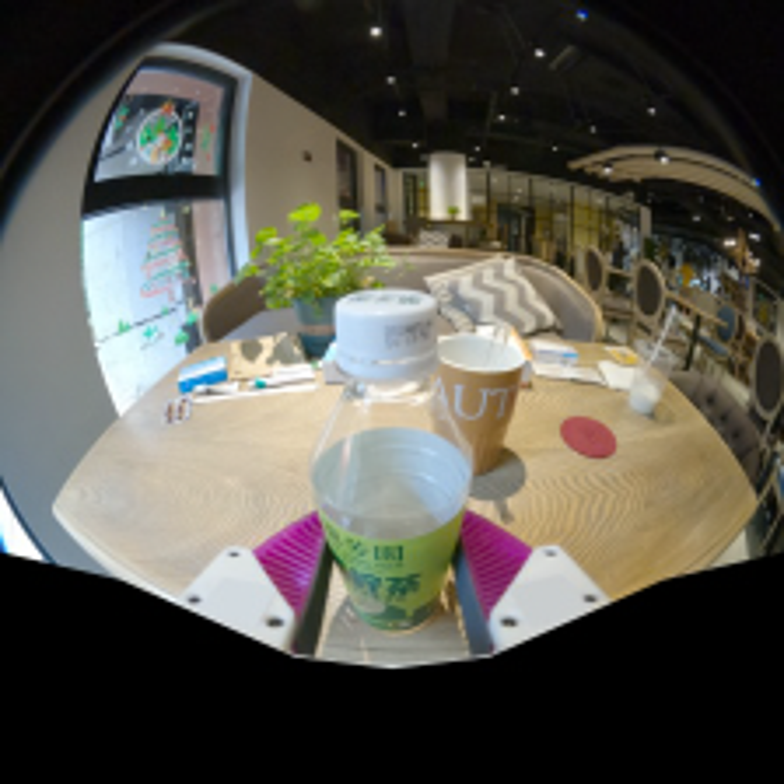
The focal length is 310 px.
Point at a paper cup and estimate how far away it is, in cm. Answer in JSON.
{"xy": [481, 390], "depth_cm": 24.9}
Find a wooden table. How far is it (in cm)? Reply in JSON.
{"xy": [176, 474], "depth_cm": 29.8}
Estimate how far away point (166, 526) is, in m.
0.228
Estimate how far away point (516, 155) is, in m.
4.084
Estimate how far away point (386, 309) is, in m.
0.074
